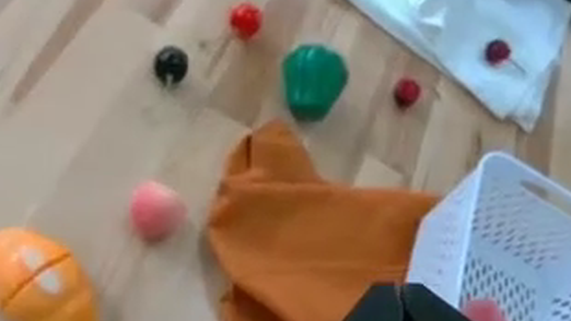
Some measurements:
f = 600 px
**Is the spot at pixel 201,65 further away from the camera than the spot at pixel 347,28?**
No.

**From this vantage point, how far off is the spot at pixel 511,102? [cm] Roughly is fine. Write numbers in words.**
Fifty-five centimetres.

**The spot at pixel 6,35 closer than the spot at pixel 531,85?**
Yes.

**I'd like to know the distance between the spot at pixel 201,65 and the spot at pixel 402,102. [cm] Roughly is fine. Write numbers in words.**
Seventeen centimetres.

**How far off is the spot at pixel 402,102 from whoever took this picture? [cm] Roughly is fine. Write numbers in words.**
Fifty-one centimetres.

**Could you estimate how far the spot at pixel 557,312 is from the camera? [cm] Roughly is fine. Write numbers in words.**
Forty-four centimetres.

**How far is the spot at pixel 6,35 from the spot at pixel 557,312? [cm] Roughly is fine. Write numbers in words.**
Forty-four centimetres.

